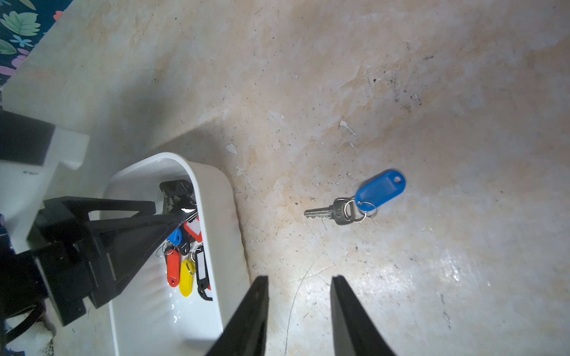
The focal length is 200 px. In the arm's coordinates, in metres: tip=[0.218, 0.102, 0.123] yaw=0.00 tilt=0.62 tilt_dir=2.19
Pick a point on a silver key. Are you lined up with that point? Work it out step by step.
Silver key: at (333, 211)
Spot straight below the gripper: (336, 232)
Error right in the image: about -0.003 m
Error up in the image: about 0.019 m
Image right, in the arm's axes = (cos(yaw), sin(yaw)) = (cos(0.00), sin(0.00)) = (1.000, 0.000)
Image up, in the arm's axes = (-sin(yaw), cos(yaw)) = (0.000, 1.000)
Move = error right * image right + error up * image up = -0.003 * (1.000, 0.000) + 0.019 * (0.000, 1.000) = (-0.003, 0.019) m
New position = tip + move = (0.218, 0.102) + (-0.003, 0.019) = (0.215, 0.121) m
Distance to move = sqrt((-0.003)^2 + 0.019^2) = 0.019 m
Lined up (within 0.02 m)? 0.019 < 0.02, so yes
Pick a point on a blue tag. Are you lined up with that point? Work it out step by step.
Blue tag: at (386, 187)
Spot straight below the gripper: (336, 232)
Error right in the image: about 0.046 m
Error up in the image: about 0.043 m
Image right, in the arm's axes = (cos(yaw), sin(yaw)) = (cos(0.00), sin(0.00)) = (1.000, 0.000)
Image up, in the arm's axes = (-sin(yaw), cos(yaw)) = (0.000, 1.000)
Move = error right * image right + error up * image up = 0.046 * (1.000, 0.000) + 0.043 * (0.000, 1.000) = (0.046, 0.043) m
New position = tip + move = (0.218, 0.102) + (0.046, 0.043) = (0.264, 0.145) m
Distance to move = sqrt(0.046^2 + 0.043^2) = 0.063 m
Lined up (within 0.02 m)? 0.063 >= 0.02, so no
